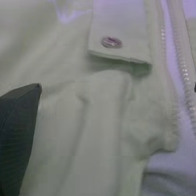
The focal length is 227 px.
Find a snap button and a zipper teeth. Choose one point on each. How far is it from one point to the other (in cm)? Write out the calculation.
Snap button: at (111, 41), depth ≈ 13.3 cm
Zipper teeth: at (179, 50), depth ≈ 13.2 cm
Difference across the image ≈ 4.1 cm
Depth difference = 13.3 - 13.2 = 0.1 cm
Total distance = √(difference across the image² + depth difference²) = √(4.1² + 0.1²) = 4.1 cm
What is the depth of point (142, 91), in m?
0.115
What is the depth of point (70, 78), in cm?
11.8
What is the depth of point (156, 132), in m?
0.100
